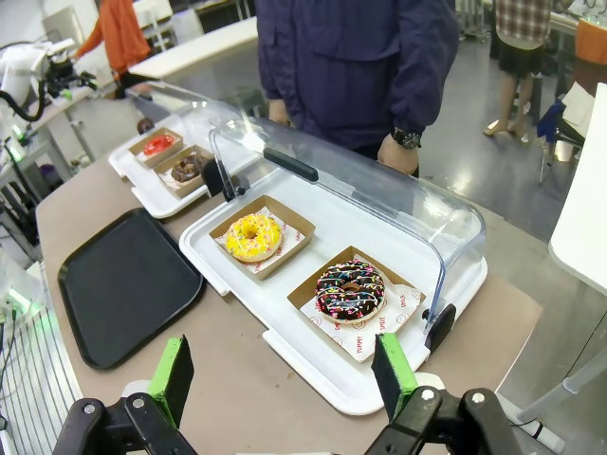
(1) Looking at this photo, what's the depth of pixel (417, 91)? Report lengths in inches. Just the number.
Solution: 23.7
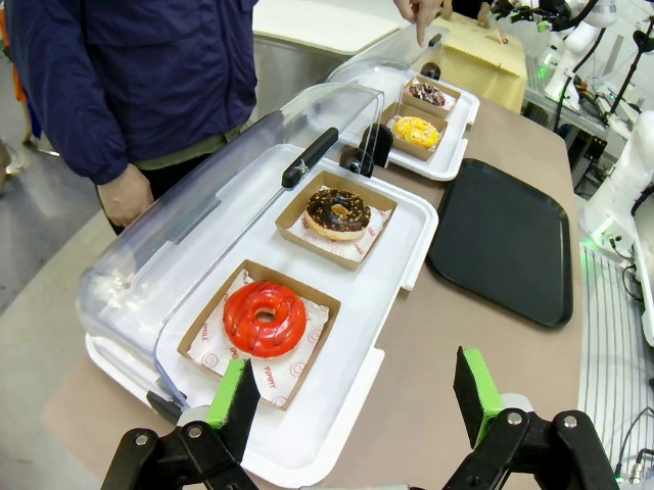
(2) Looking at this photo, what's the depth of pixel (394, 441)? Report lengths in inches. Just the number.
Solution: 14.0
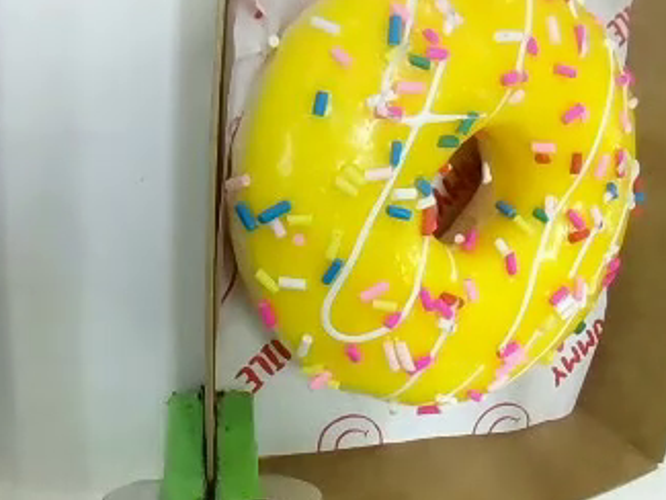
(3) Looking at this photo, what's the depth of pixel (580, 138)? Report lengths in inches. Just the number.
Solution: 5.4
